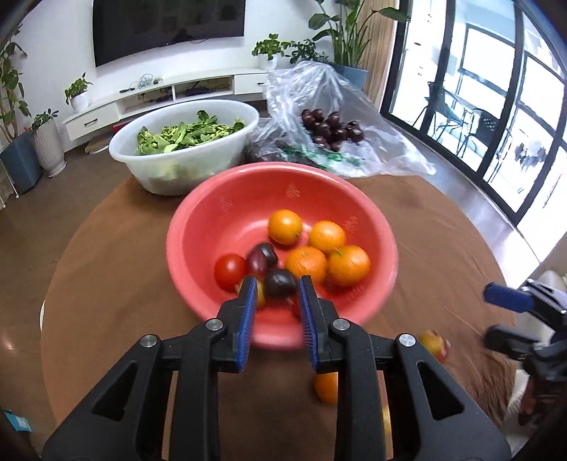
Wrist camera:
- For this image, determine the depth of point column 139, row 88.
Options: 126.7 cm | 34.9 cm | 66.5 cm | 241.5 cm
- 126.7 cm
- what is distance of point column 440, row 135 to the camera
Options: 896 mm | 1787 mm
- 1787 mm
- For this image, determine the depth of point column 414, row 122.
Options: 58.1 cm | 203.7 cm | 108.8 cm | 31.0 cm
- 203.7 cm
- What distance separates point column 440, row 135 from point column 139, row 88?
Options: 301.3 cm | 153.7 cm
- 301.3 cm
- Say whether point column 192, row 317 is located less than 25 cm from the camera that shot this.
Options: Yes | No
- Yes
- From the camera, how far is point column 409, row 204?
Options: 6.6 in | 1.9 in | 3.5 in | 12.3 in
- 12.3 in
